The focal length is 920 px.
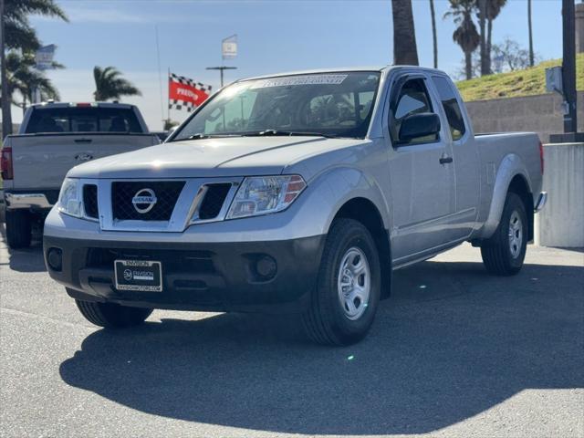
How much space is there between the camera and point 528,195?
29.9 feet

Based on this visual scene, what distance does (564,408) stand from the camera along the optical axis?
14.9 ft

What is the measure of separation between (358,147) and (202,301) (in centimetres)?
151

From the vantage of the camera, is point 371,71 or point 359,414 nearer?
point 359,414

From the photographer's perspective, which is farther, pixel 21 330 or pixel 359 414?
pixel 21 330

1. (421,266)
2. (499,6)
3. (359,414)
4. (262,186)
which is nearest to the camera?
(359,414)

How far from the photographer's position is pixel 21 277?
30.0 ft

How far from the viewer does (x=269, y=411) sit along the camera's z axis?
4.52m

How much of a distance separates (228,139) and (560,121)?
96.9 feet

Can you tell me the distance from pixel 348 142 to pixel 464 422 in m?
2.29

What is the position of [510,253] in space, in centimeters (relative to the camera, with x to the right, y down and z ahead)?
(208, 33, 870)

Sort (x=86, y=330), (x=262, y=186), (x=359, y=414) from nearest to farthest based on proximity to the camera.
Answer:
(x=359, y=414) → (x=262, y=186) → (x=86, y=330)

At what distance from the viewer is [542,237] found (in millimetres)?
11312

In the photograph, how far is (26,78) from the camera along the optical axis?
5784 centimetres

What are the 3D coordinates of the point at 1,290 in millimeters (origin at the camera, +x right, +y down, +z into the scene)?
(-2646, 652, 8336)

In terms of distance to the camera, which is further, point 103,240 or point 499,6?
point 499,6

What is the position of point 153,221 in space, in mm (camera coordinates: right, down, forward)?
(-806, 13, 5336)

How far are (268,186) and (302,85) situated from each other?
1.82 metres

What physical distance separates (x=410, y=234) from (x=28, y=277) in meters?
4.31

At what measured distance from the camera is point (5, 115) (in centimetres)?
3381

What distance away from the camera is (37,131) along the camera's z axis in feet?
41.1

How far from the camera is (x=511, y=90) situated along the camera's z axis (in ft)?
135

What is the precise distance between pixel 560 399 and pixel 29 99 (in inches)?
2302
